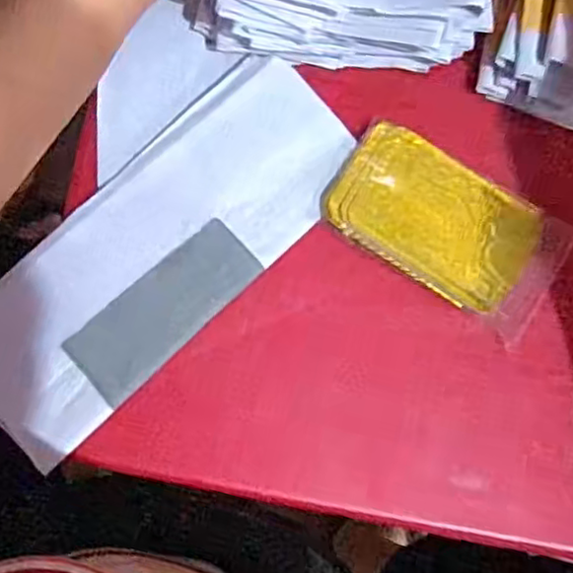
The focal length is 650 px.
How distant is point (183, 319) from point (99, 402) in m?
0.060

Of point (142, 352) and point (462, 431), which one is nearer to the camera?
point (142, 352)

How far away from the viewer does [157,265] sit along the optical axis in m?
0.335

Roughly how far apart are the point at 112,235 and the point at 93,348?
61mm

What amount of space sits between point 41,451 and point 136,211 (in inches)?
5.15

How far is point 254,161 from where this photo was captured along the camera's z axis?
0.350 metres

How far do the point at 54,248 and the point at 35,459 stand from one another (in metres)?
0.107

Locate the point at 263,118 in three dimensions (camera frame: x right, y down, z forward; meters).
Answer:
(-0.015, -0.093, 0.353)

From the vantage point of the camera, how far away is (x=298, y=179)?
0.353 m

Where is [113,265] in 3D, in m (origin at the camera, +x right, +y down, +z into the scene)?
(-0.093, -0.012, 0.330)

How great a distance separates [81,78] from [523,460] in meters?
0.288

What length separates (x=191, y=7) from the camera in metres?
0.361

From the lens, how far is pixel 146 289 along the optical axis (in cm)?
33.2

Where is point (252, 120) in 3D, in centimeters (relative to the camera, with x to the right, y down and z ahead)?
(-2.1, -9.2, 35.2)

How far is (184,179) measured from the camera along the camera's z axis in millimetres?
342

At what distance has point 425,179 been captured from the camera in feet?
1.166

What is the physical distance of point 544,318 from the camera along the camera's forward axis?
1.190 feet

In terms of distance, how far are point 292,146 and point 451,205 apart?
9.0 centimetres

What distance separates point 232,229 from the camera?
343 millimetres
